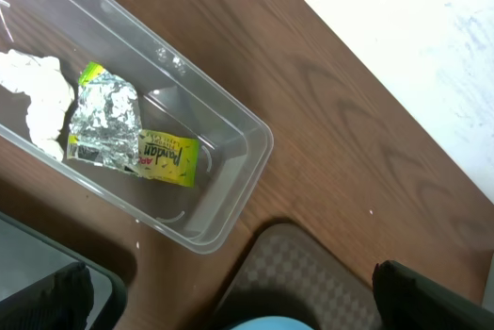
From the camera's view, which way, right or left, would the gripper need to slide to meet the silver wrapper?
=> Left
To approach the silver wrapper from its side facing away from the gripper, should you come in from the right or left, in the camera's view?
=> Left
